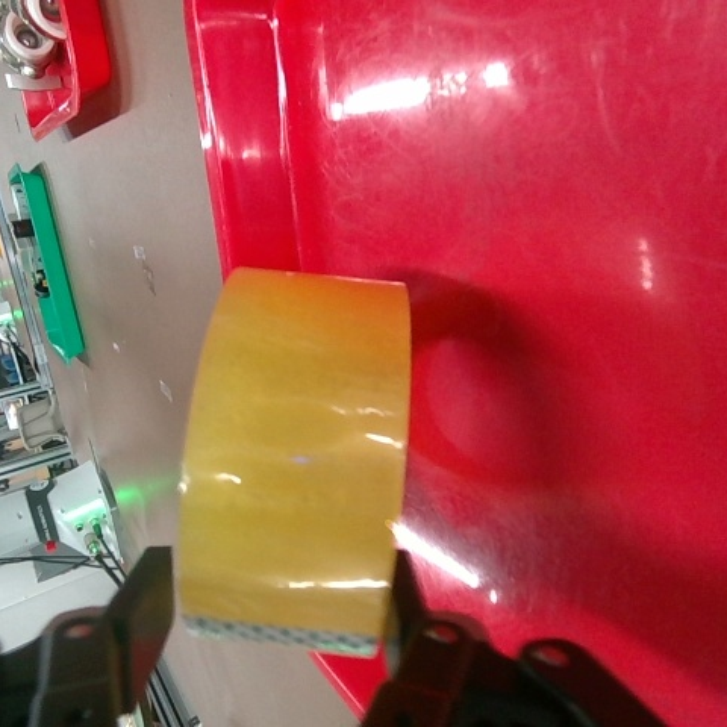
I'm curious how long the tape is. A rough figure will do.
Approx. 87 mm

